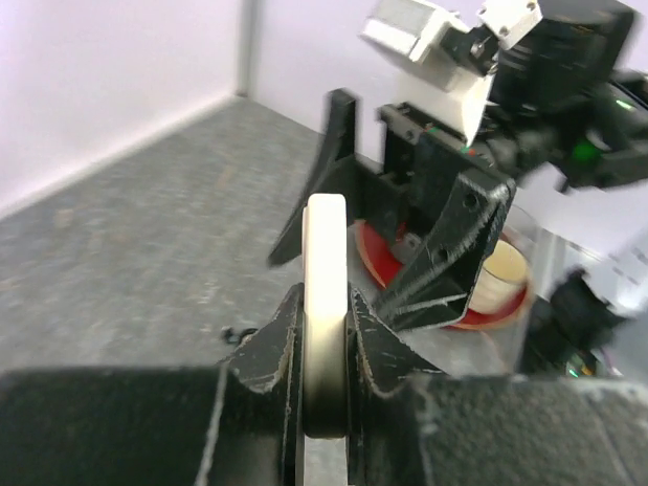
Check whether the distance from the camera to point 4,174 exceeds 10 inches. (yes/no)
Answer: yes
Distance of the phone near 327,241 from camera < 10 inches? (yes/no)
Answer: yes
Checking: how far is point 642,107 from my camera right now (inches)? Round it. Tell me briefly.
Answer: About 10 inches from the camera.
